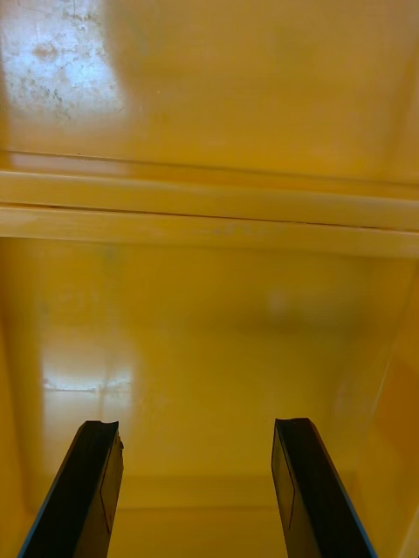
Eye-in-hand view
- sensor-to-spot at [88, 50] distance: 7.6 in
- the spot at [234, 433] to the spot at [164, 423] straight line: 2.4 in
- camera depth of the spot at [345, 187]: 8.6 in
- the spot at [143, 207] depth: 6.3 in
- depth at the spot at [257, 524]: 12.8 in
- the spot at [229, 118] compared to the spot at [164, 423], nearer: The spot at [229, 118]
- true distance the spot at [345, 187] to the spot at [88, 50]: 6.8 in
